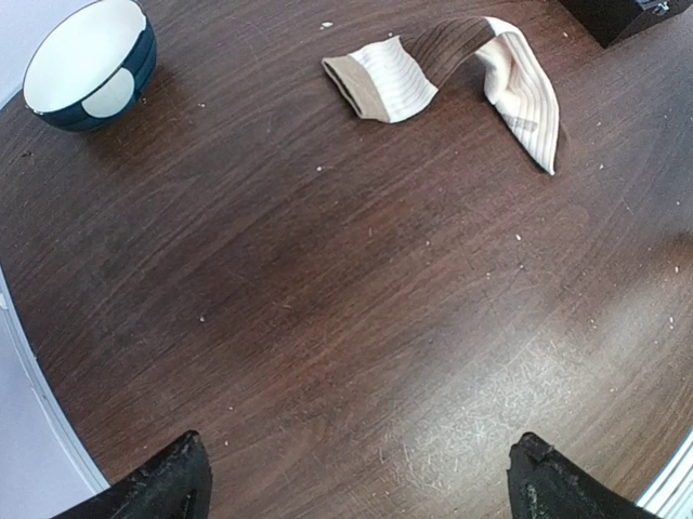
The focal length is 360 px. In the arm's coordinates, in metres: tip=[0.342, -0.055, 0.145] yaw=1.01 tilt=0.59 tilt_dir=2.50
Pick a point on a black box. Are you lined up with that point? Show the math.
Black box: pixel (612, 21)
Where the gripper would land: (348, 385)
Offset right in the image ~ 0.273 m
Offset up in the image ~ 0.343 m
Image right, in the arm's axes = (cos(yaw), sin(yaw)) = (cos(1.01), sin(1.01)) = (0.532, 0.847)
Image up, in the arm's axes = (-sin(yaw), cos(yaw)) = (-0.847, 0.532)
Move = offset right * image right + offset up * image up = 0.273 * (0.532, 0.847) + 0.343 * (-0.847, 0.532) = (-0.145, 0.414) m
Target = tip + move = (0.342, -0.055) + (-0.145, 0.414) = (0.197, 0.359) m
Distance to move = sqrt((-0.145)**2 + 0.414**2) = 0.439 m
Lined up (within 0.02 m)? 0.439 >= 0.02, so no
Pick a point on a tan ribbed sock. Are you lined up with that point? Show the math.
Tan ribbed sock: pixel (393, 76)
Where the gripper would land: (348, 385)
Offset right in the image ~ 0.032 m
Offset up in the image ~ 0.224 m
Image right, in the arm's axes = (cos(yaw), sin(yaw)) = (cos(1.01), sin(1.01)) = (0.532, 0.847)
Image up, in the arm's axes = (-sin(yaw), cos(yaw)) = (-0.847, 0.532)
Move = offset right * image right + offset up * image up = 0.032 * (0.532, 0.847) + 0.224 * (-0.847, 0.532) = (-0.173, 0.146) m
Target = tip + move = (0.342, -0.055) + (-0.173, 0.146) = (0.169, 0.091) m
Distance to move = sqrt((-0.173)**2 + 0.146**2) = 0.226 m
Lined up (within 0.02 m)? 0.226 >= 0.02, so no
